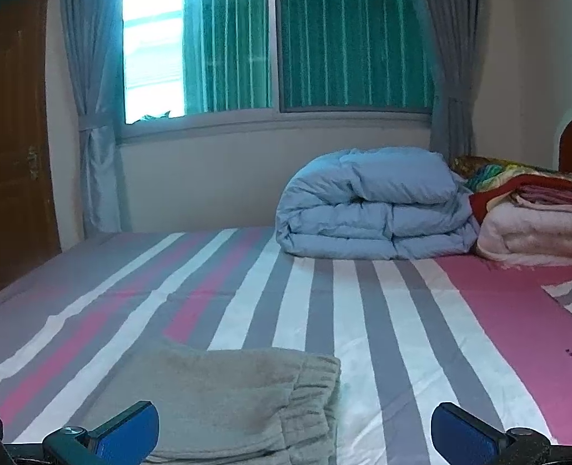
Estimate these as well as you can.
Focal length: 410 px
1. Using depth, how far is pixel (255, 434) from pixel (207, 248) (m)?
0.93
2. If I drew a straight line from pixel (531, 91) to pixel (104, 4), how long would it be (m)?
2.03
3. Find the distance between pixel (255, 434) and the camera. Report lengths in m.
0.36
